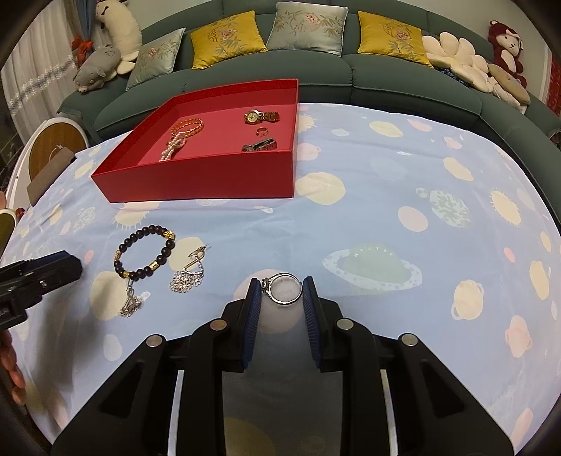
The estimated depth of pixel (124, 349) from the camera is 4 inches.
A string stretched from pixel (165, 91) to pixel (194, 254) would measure 39 inches.
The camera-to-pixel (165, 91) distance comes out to 29 inches.
